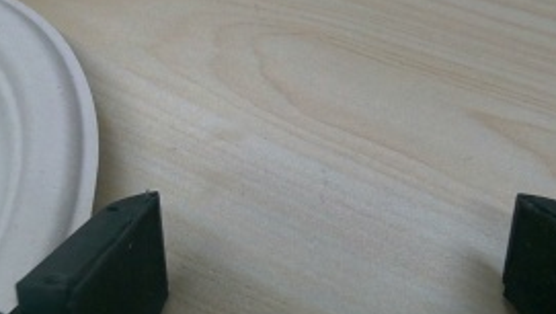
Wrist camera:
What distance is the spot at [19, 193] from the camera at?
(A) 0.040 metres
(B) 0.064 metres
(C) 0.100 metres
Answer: C
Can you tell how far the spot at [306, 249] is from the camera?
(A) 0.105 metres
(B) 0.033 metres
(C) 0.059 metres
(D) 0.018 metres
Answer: A
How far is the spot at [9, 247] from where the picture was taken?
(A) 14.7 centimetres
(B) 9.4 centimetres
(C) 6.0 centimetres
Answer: B
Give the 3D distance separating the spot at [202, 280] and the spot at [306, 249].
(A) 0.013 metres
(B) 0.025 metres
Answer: B
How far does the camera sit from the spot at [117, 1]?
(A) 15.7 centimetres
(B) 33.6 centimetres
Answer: A
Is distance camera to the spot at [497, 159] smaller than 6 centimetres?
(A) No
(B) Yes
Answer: A
